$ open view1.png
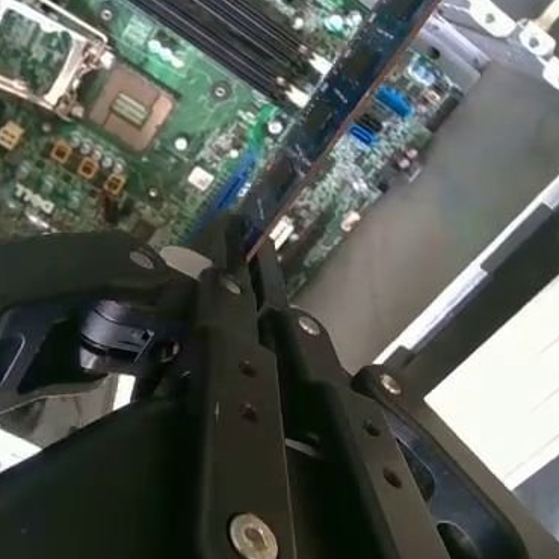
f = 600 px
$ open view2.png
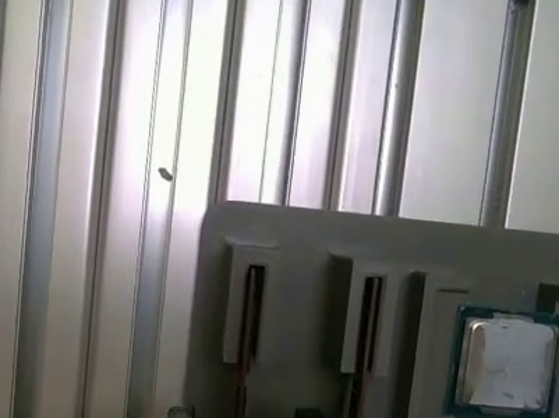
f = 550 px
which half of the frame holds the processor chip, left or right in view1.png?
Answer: Left
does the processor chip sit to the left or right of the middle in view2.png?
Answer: Right
